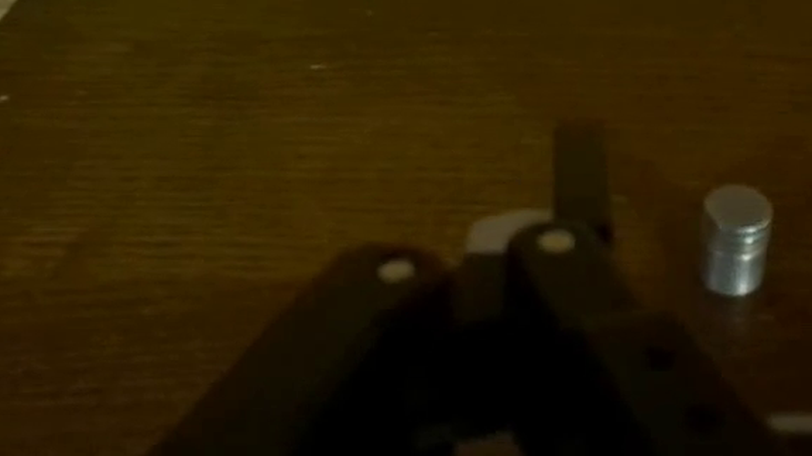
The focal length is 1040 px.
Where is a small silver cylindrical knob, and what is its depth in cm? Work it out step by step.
Pixel: (739, 211)
Edge pixels: (735, 295), (738, 185)
Apparent size = √((738 − 735)² + (295 − 185)²) = 110 px
Physical size ≈ 2.0 cm
Depth = focal length × physical size / apparent size = 1040 × 2.0 / 110 = 18.9 cm
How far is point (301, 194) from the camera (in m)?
0.210
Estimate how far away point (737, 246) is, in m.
0.181
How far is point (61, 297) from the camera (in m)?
0.187
